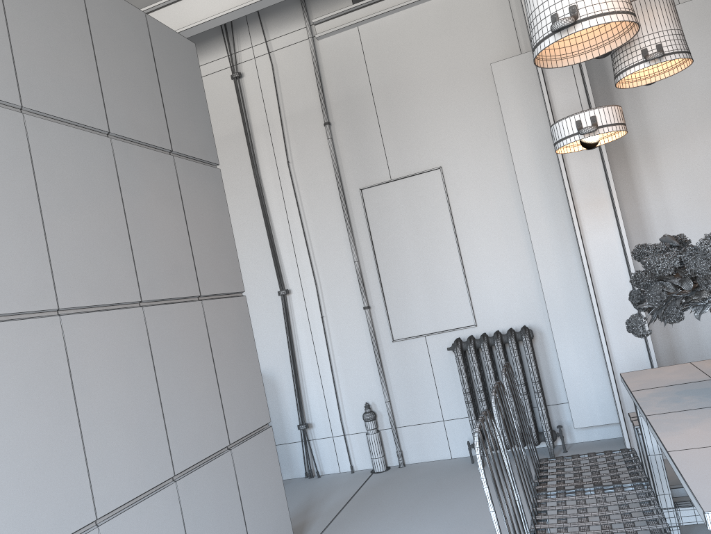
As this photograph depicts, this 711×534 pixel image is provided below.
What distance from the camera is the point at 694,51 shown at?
4.34 m

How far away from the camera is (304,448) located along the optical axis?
5451mm

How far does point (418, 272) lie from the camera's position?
16.8 ft

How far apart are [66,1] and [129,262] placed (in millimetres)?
1237

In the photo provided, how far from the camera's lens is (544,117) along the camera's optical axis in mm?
4653

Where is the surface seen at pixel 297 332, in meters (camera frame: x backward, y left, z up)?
(-5.47, 0.51, -0.58)

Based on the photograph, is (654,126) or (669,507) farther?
(654,126)

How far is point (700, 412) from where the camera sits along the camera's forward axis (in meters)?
2.09

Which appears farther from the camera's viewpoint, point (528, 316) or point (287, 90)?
point (287, 90)

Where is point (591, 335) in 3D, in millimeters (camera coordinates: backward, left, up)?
(-4559, -1751, -506)

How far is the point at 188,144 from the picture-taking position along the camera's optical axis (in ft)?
11.8

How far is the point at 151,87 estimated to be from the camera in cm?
336

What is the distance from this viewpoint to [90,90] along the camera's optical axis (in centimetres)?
287

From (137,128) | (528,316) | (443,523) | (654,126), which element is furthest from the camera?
(528,316)

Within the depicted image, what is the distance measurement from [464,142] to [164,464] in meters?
3.41

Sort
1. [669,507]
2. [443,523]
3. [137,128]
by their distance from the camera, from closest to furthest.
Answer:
[669,507], [137,128], [443,523]

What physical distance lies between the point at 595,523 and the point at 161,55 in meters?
3.19

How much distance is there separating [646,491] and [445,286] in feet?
9.25

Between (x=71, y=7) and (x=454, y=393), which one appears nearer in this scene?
(x=71, y=7)

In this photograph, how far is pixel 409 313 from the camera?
5146 mm

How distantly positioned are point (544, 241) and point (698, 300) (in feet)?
7.88

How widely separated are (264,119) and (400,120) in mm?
1264

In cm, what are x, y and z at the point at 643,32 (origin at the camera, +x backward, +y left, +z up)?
(-262, -123, 100)
